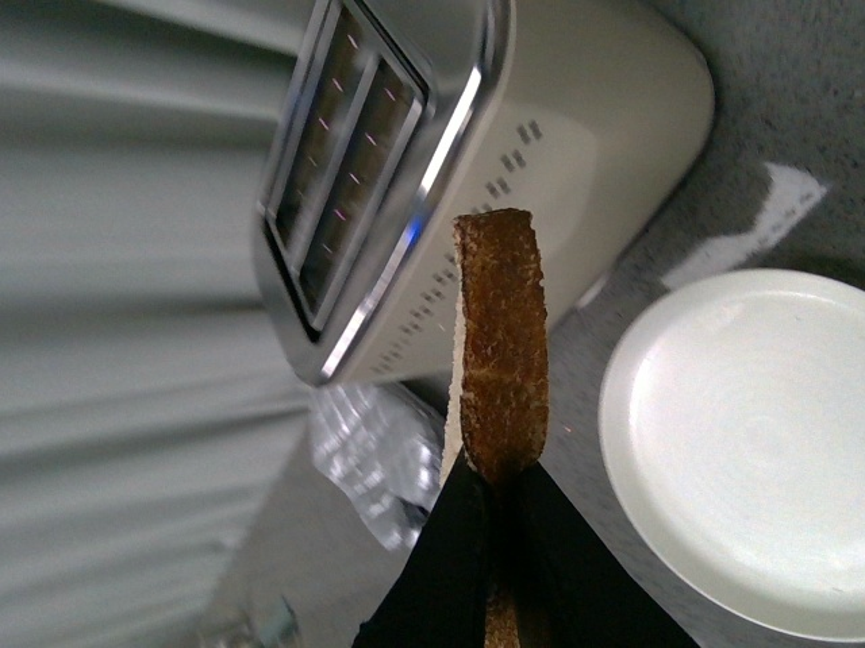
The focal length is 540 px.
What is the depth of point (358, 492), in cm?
58.2
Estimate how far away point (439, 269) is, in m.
0.259
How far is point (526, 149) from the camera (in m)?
0.223
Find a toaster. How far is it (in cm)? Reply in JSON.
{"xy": [434, 111], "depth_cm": 20.8}
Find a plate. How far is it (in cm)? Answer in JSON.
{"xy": [731, 415], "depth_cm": 29.7}
